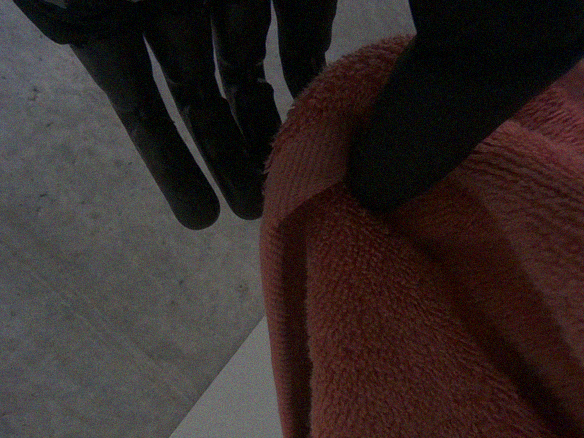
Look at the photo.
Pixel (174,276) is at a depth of 65 centimeters.
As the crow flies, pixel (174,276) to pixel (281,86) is 52 centimeters.
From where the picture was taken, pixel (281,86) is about 88 centimeters away.
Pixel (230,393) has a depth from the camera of 56 centimeters.
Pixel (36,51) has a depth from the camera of 62 centimeters.
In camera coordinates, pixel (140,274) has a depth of 62 centimeters.
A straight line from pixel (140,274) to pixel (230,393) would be 25 centimeters long.
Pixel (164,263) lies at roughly 65 centimeters from the camera.
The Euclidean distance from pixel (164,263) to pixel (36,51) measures 43 centimeters.
